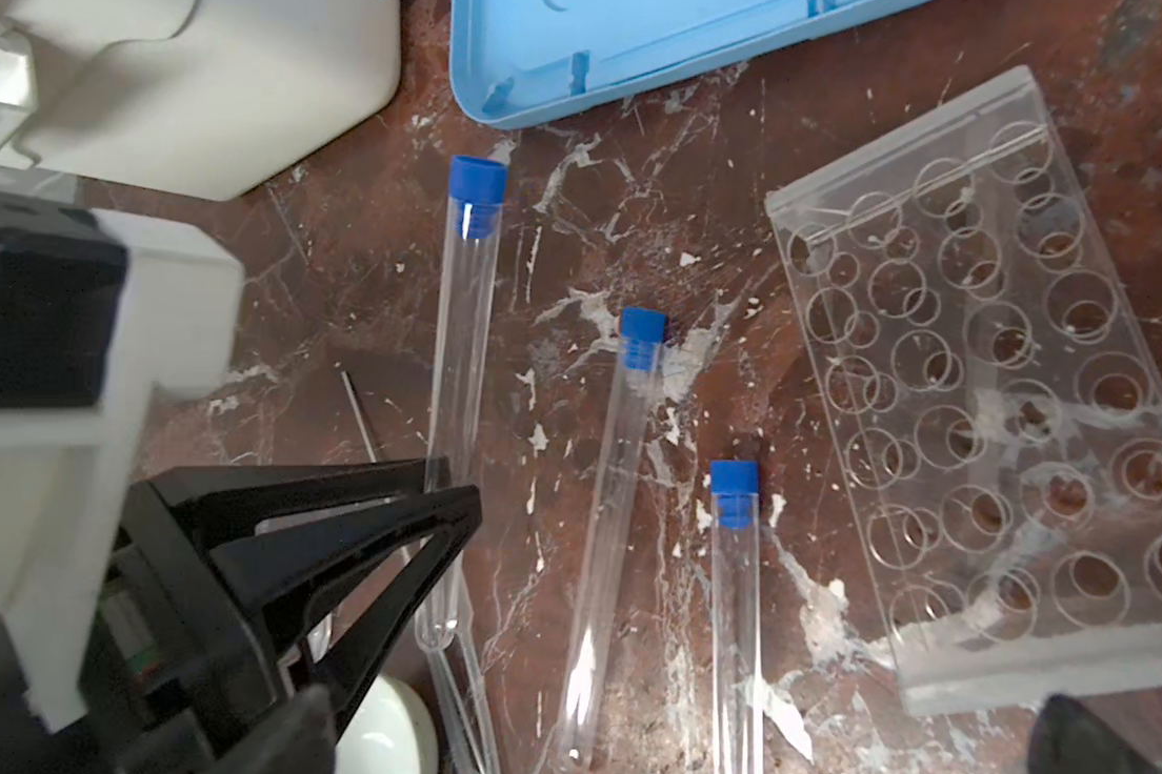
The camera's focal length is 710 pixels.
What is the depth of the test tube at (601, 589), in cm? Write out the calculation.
True size: about 15.9 cm
Opposite edges: (573, 762), (647, 310)
Size in pixels = sqrt((647 - 573)^2 + (762 - 310)^2) = 458 px
Distance = focal length * true size / size in pixels = 710 * 15.9 / 458 = 24.6 cm
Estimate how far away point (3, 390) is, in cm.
12.1
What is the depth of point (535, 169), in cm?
31.7
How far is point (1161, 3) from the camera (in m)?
0.192
